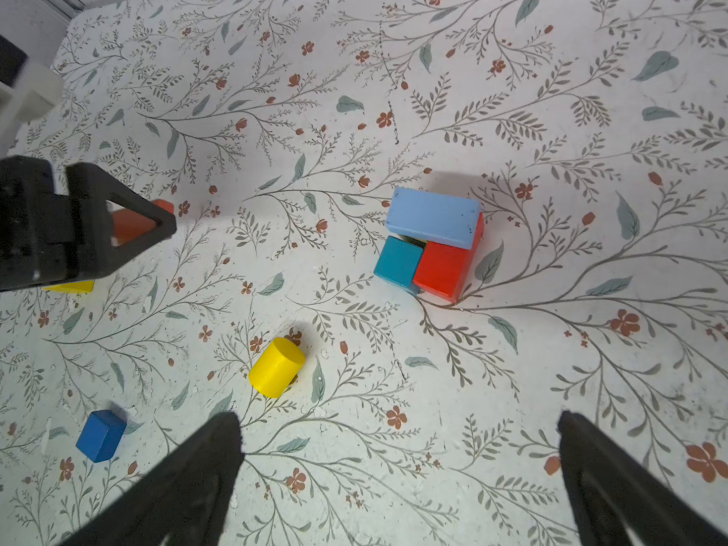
1. Suppose the robot is aiming for the yellow cylinder at 276,367 but is positioned above the blue cube at 104,427 by mistake. To fix this, should it move left or right?
right
2. Which way should the camera turn, left or right, for the blue cube at 104,427 to leave the frame before whatever is at the centre of the current view does?
right
3. If the gripper pushed the yellow cylinder at 276,367 sideways away from itself, which way would the yellow cylinder at 276,367 slide, right or left, from the camera's view?
left
